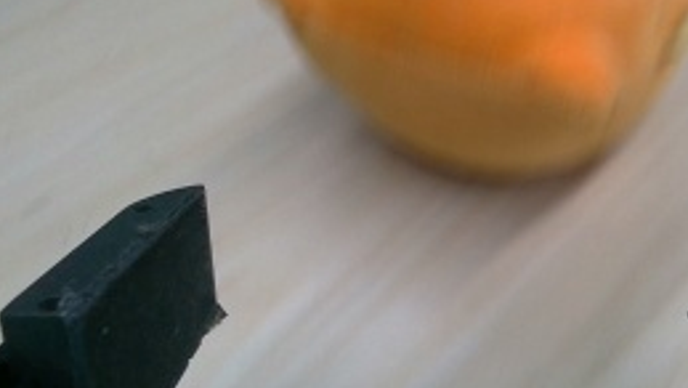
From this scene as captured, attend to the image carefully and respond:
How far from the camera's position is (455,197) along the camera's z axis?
201 millimetres

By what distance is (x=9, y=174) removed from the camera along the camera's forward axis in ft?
0.833

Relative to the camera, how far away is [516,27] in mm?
137

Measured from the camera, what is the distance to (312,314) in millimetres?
181

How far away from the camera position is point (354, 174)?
21.8 centimetres

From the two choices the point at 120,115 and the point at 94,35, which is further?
the point at 94,35

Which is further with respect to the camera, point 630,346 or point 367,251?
point 367,251

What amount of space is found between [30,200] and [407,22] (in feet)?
0.570

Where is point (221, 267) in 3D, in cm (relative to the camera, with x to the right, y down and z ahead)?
(-4.0, 2.4, 20.0)

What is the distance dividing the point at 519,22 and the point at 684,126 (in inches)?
4.27

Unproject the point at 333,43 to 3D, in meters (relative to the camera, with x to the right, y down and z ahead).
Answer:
(-0.003, -0.043, 0.165)

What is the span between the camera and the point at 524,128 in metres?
0.154

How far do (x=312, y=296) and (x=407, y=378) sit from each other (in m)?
0.041

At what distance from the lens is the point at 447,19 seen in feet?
0.466

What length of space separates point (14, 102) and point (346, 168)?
176 millimetres

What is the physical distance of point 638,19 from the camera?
0.466 ft

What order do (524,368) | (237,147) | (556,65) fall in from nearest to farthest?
(556,65) → (524,368) → (237,147)

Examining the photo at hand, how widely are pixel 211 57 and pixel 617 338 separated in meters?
0.221

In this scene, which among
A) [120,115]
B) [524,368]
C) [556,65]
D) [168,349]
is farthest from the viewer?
[120,115]

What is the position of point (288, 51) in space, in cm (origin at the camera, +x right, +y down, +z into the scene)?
(-2.6, -6.9, 28.1)

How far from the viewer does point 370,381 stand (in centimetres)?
16.3

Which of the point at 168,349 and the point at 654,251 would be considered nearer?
the point at 168,349

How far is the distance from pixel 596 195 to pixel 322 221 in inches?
3.75
